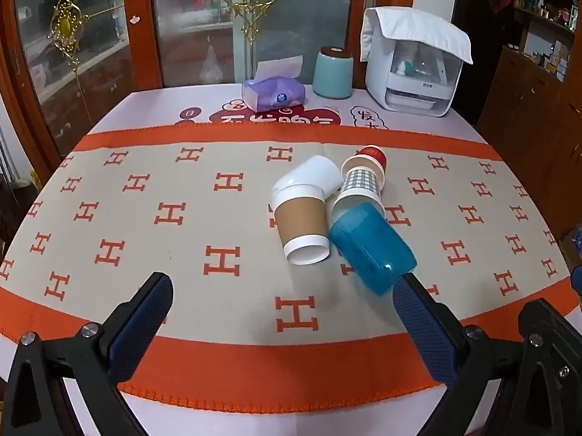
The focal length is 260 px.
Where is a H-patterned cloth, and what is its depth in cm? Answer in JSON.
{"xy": [113, 253], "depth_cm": 31.1}
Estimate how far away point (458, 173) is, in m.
0.468
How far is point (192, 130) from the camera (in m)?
0.533
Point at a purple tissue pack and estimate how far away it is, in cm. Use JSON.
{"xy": [273, 93], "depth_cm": 57.6}
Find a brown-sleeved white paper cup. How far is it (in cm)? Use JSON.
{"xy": [303, 224], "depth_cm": 29.4}
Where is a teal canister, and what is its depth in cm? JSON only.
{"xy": [332, 74], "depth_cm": 62.0}
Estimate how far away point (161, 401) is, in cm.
18.9
